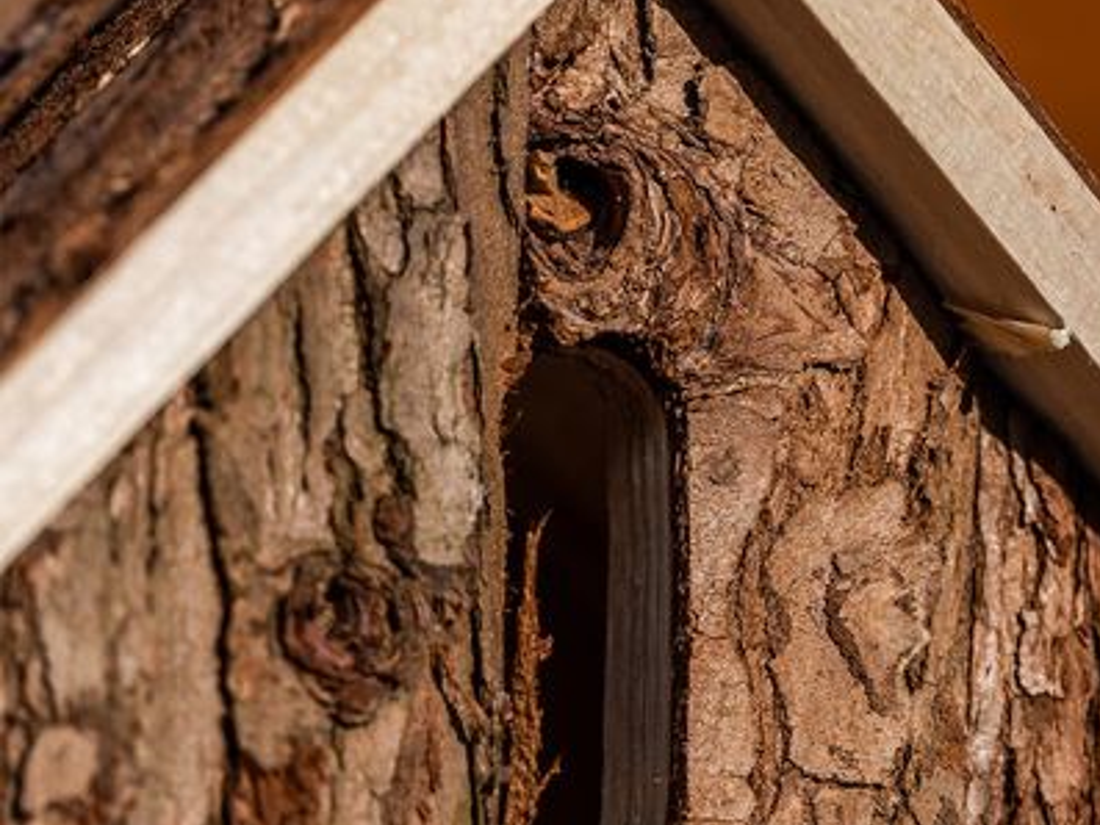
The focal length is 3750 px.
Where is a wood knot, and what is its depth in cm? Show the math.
Location: (347, 635)
Edges: (325, 555), (369, 718)
Span in the image = √((369 - 325)² + (718 - 555)²) = 169 px
True span ≈ 2.1 cm
Distance from the camera = focal length · true span / span in the image = 3750 · 2.1 / 169 = 46.6 cm
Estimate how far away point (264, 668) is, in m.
0.46
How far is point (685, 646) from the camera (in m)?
0.50
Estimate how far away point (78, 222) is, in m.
0.44
